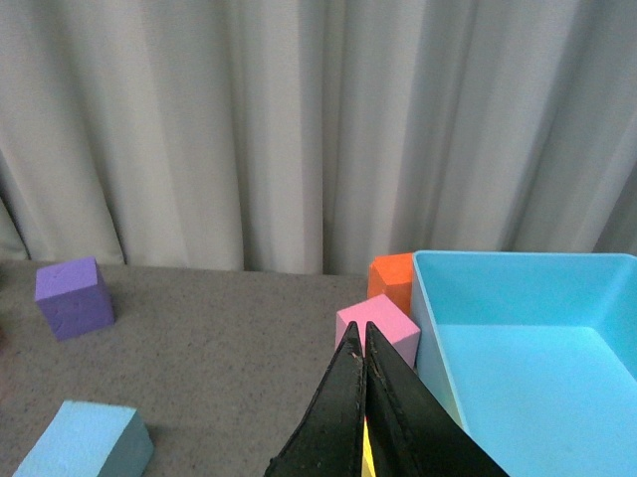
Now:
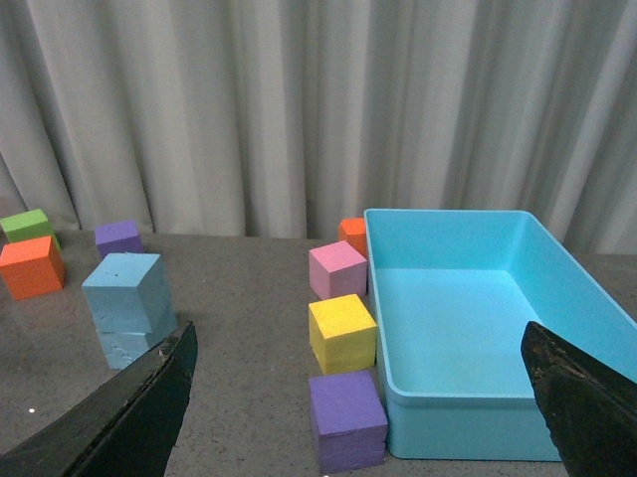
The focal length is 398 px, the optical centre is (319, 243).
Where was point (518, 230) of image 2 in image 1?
[617, 277]
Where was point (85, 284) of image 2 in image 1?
out of view
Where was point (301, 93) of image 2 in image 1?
[322, 85]
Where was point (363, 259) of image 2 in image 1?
[415, 328]
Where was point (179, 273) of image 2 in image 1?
[156, 332]
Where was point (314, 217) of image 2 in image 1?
[332, 244]
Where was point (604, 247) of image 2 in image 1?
out of view
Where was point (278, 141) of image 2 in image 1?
[289, 150]
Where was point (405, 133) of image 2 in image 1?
[457, 139]
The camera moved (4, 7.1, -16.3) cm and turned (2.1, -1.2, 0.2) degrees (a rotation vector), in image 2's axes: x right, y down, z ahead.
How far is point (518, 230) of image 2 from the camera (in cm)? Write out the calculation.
Same point in image 1: (617, 277)
Lens distortion: small
Corrected for the turn = (617, 277) rotated by (-2.1, 1.2, -0.2) degrees = (632, 291)
Parallax in x = 632 - 518 = 114 px
Pixels from centre = 632 - 319 = 313 px
Depth = (focal length * move right - pixels from centre * move ahead) / parallax = (398 * 4 - 313 * (-16.3)) / 114 = (1592 - (-5101.9)) / 114 = 6693.9 / 114 = 58.7 cm
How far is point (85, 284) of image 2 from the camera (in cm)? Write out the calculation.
Same point in image 1: out of view, so can't triangulate
Depth by eye: about 38.8 cm
